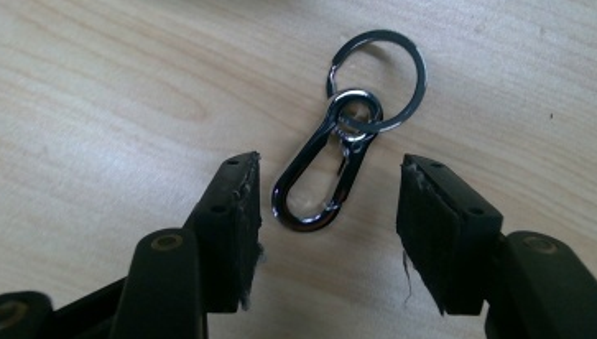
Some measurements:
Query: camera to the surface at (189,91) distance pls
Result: Looks like 11.4 centimetres.
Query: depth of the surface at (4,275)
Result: 12.4 centimetres or so.
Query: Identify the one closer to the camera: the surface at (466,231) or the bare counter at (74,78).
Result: The surface at (466,231), by the look of it.
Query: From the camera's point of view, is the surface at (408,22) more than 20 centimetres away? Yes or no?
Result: no
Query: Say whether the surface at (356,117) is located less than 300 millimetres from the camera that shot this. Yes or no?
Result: yes
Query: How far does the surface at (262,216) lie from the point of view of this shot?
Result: Maybe 12.0 centimetres.
